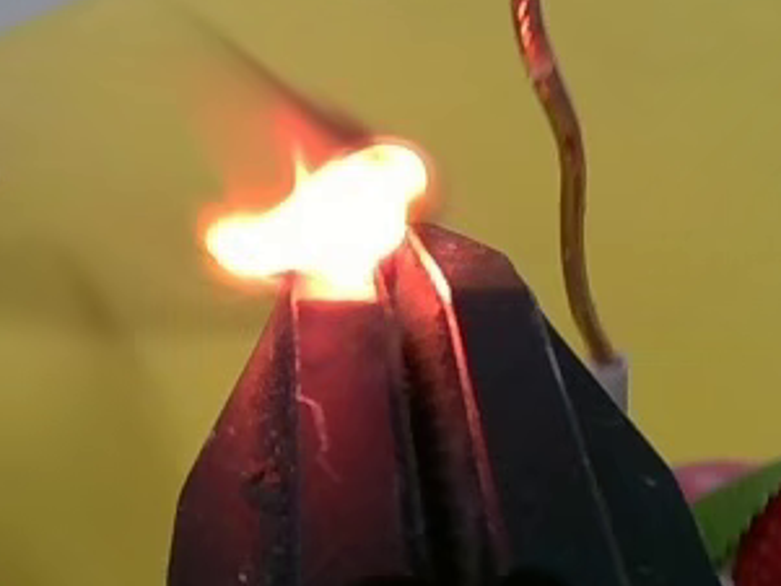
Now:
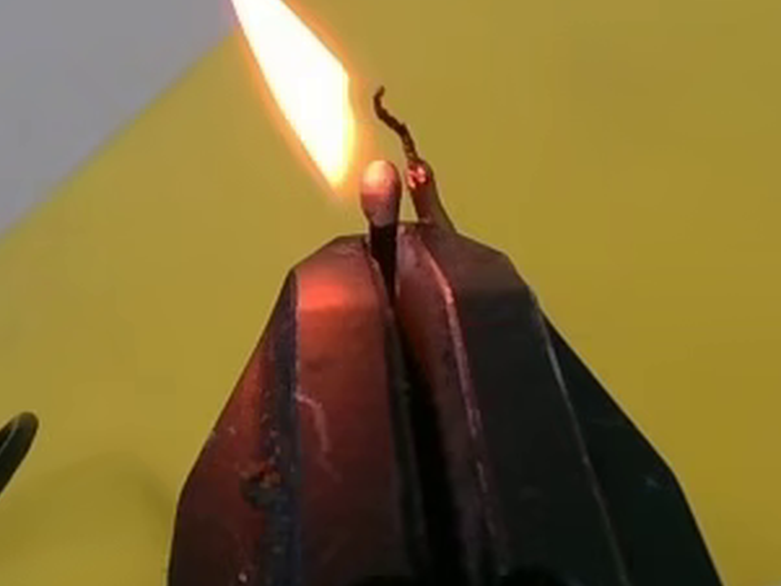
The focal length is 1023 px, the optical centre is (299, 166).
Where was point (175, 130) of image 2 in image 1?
out of view
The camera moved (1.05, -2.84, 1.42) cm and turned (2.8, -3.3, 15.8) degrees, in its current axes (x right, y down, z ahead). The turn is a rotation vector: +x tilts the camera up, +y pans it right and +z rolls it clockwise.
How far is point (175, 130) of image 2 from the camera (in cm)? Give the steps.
Same point in image 1: out of view, so can't triangulate
Depth by eye ≈ 42.9 cm
